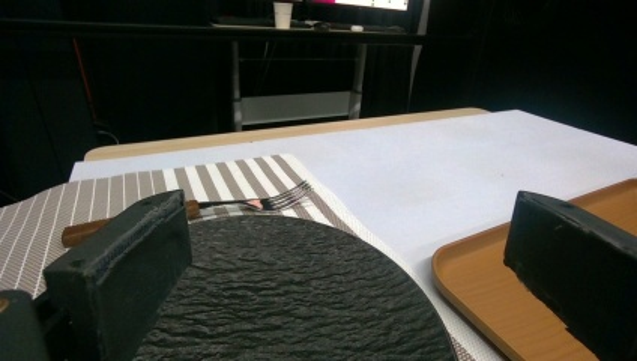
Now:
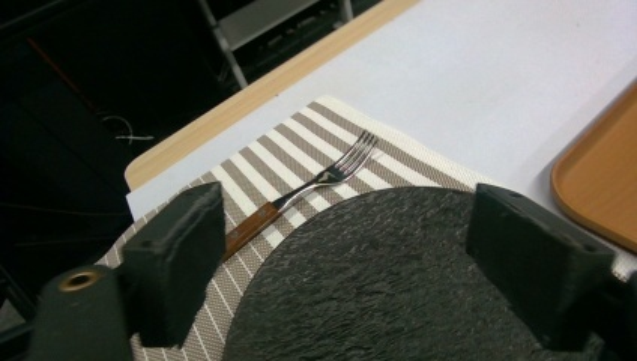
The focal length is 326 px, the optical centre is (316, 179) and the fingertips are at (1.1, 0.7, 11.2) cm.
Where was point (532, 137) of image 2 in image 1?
[436, 232]
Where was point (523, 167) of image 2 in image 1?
[419, 249]
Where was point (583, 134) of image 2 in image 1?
[473, 236]
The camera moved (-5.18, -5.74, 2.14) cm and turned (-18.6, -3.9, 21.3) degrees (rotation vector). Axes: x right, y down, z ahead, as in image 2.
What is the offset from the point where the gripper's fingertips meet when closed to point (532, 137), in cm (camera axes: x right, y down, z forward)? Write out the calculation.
Match in image 1: (436, 232)
Lens distortion: small
With the camera's turn undone = (436, 232) rotated by (18.6, 3.9, -21.3) degrees = (456, 73)
Shift in x = 456 - 532 = -76 px
Pixels from centre = 456 - 316 = 140 px
Depth = (focal length * move right - pixels from centre * move ahead) / shift = (326 * (-5.18) - 140 * 2.14) / (-76) = (-1688.68 - 299.6) / (-76) = -1988.28 / (-76) = 26.2 cm
Right of the camera = (x - centre x) * depth / focal length = (532 - 316) * 26.2 / 326 = 17.4 cm
Down from the camera = (y - centre y) * depth / focal length = (137 - 179) * 26.2 / 326 = -3.4 cm
From the fingertips = (right, down, depth) - fingertips = (17.4, -3.4, 26.2) - (1.1, 0.7, 11.2) = (16.3, -4.1, 15.0) cm
Between the fingers? no
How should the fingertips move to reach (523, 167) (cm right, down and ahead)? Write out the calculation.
Match in image 1: (419, 249)
Lens distortion: small
With the camera's turn undone = (419, 249) rotated by (18.6, 3.9, -21.3) degrees = (443, 97)
Shift in x = 443 - 523 = -80 px
Pixels from centre = 443 - 316 = 127 px
Depth = (focal length * move right - pixels from centre * move ahead) / shift = (326 * (-5.18) - 127 * 2.14) / (-80) = (-1688.68 - 271.78) / (-80) = -1960.46 / (-80) = 24.5 cm
Right of the camera = (x - centre x) * depth / focal length = (523 - 316) * 24.5 / 326 = 15.6 cm
Down from the camera = (y - centre y) * depth / focal length = (167 - 179) * 24.5 / 326 = -0.9 cm
From the fingertips = (right, down, depth) - fingertips = (15.6, -0.9, 24.5) - (1.1, 0.7, 11.2) = (14.5, -1.6, 13.3) cm
Between the fingers? no
